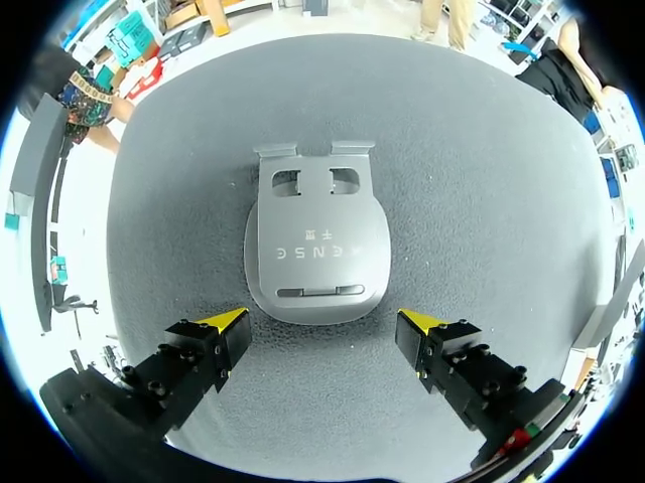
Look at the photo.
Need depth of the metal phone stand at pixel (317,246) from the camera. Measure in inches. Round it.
I'd say 4 inches.
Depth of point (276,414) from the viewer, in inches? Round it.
Around 4 inches.
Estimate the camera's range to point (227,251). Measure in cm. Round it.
I'd estimate 12 centimeters.
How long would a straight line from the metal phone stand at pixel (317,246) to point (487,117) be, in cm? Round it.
My estimate is 20 centimeters.
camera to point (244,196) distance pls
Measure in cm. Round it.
Roughly 12 centimeters.
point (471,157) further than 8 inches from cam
no
